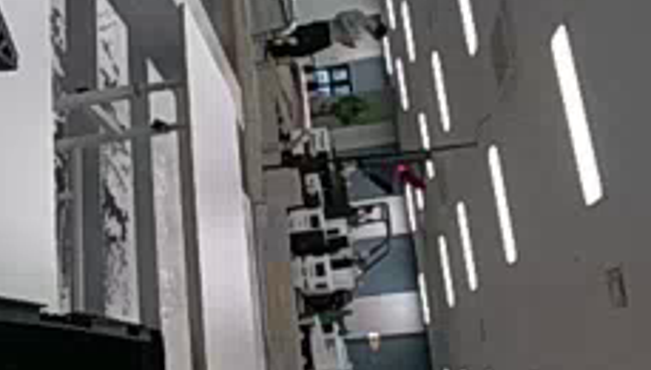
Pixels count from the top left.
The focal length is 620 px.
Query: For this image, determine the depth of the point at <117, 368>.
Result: 511mm
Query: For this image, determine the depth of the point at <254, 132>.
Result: 6766mm
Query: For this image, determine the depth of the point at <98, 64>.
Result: 2777mm
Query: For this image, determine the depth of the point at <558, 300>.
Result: 5221mm
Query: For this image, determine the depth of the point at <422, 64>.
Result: 8397mm
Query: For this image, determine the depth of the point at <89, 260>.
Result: 2392mm
